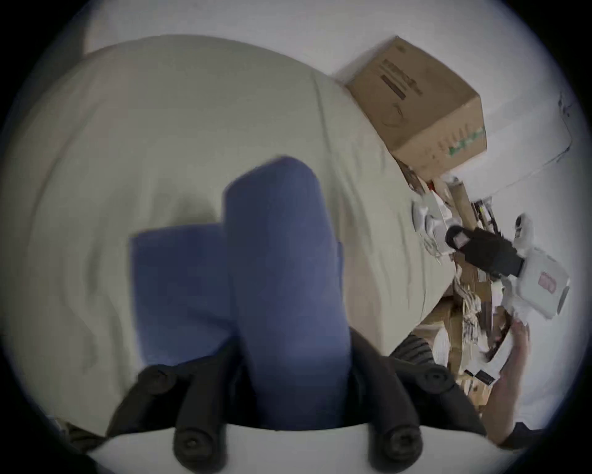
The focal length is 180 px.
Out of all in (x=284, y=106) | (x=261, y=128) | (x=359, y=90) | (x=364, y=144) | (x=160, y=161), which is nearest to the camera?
(x=160, y=161)

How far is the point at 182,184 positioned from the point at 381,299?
1.067 ft

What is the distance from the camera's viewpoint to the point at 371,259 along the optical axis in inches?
10.81

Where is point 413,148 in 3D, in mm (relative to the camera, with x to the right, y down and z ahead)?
(500, -379, 577)

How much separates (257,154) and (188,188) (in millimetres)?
107

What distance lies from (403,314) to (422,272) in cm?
18.0

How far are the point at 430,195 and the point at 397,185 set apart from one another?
0.963 feet

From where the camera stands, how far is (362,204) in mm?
312

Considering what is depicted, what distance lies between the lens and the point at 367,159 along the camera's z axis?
1.342 feet

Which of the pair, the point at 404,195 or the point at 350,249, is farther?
the point at 404,195

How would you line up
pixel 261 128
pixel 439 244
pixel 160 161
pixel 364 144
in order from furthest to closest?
pixel 439 244
pixel 364 144
pixel 261 128
pixel 160 161

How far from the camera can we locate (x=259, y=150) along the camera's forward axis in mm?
225

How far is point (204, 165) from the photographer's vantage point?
0.175 m

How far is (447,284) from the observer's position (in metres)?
0.529

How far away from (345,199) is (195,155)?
236 mm

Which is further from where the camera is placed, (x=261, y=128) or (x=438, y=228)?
(x=438, y=228)

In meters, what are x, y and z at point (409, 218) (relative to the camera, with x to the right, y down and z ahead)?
(0.341, -0.058, 0.455)

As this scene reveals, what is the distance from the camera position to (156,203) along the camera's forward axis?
0.443 ft

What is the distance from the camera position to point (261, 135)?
0.236 metres

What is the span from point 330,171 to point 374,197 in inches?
5.09

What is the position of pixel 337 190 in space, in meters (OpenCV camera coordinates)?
(0.069, -0.080, 0.283)

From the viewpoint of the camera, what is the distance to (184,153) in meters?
0.165

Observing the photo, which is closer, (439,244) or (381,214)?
(381,214)
